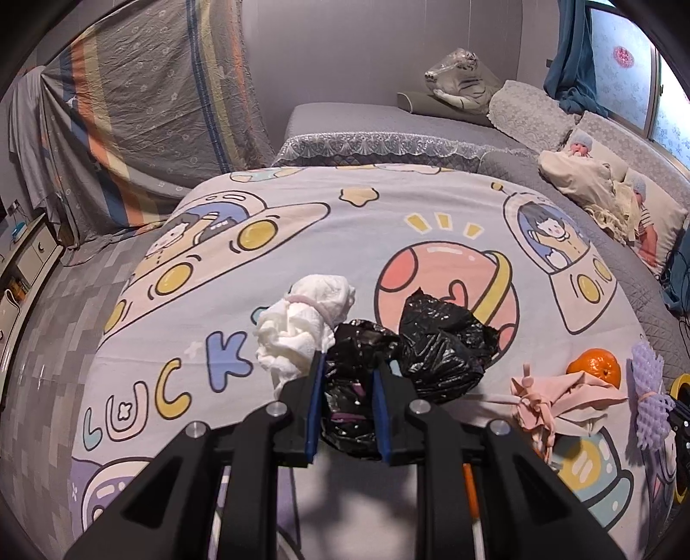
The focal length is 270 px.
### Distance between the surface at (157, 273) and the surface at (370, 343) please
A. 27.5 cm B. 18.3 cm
A

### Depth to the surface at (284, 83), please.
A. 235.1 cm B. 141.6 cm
B

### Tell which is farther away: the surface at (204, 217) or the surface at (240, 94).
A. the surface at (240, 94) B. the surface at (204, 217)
A

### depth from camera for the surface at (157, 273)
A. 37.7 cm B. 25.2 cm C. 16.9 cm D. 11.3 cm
B

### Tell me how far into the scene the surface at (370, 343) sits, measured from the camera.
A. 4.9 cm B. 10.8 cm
B

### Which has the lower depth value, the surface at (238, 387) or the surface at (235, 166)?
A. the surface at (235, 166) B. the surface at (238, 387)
B

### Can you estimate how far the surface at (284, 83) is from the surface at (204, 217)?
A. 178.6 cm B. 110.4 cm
A

